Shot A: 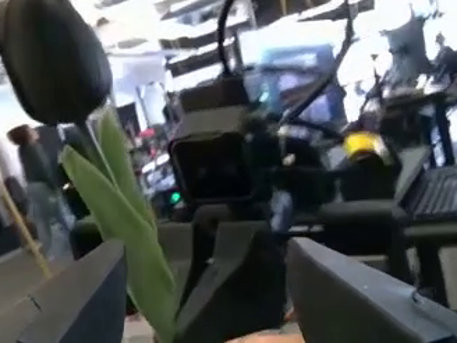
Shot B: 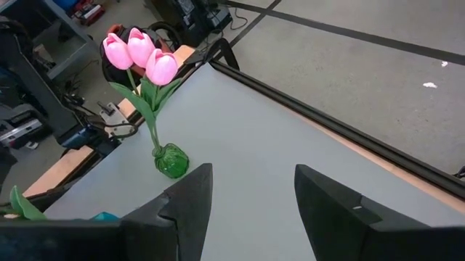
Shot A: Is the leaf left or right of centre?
Left.
